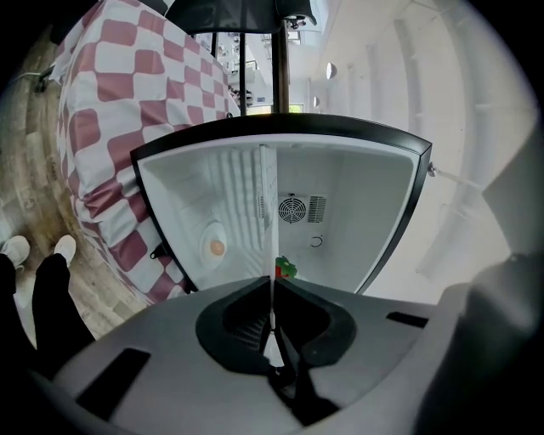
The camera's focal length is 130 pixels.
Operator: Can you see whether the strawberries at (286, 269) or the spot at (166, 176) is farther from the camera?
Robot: The spot at (166, 176), I'd say.
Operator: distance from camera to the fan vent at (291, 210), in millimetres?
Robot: It's roughly 369 mm from the lens.
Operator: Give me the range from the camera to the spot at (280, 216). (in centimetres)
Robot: Looks like 38.8 cm.
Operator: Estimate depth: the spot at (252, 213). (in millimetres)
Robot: 408 mm or so.
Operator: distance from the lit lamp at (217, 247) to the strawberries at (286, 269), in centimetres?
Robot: My estimate is 29.7 cm.
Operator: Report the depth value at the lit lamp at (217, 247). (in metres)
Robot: Approximately 0.375 m.
